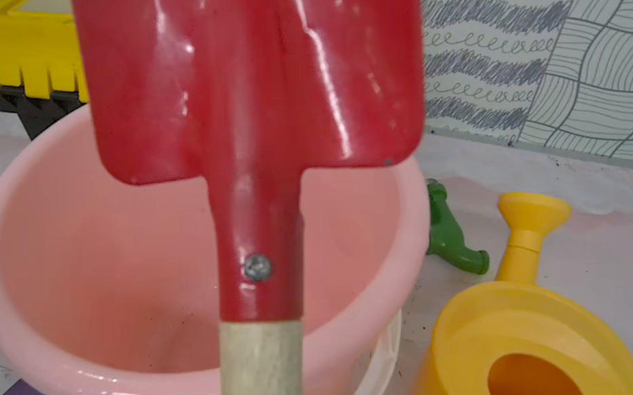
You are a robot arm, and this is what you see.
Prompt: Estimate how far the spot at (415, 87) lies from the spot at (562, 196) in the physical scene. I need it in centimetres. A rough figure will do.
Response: 47 centimetres

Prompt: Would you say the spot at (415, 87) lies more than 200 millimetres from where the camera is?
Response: no

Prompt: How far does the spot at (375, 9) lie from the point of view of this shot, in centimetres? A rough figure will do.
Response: 9 centimetres

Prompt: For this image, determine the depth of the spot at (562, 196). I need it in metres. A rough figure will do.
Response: 0.51 metres

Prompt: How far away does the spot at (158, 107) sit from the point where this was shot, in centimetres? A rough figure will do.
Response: 9 centimetres

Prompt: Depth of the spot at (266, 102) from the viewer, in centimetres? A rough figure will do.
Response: 9 centimetres

